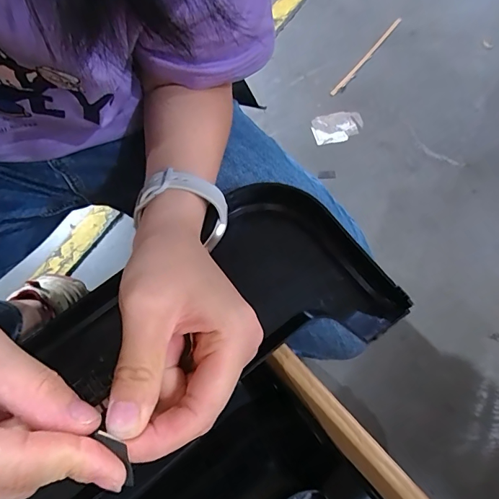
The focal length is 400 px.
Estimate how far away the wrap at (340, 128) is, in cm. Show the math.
Edge pixels: (311, 132), (363, 121)
Real size ≈ 10.4 cm
Size in the image = √((363 − 311)² + (132 − 121)²) = 53 px
Distance = focal length × real size / size in the image = 400 × 10.4 / 53 = 78.5 cm
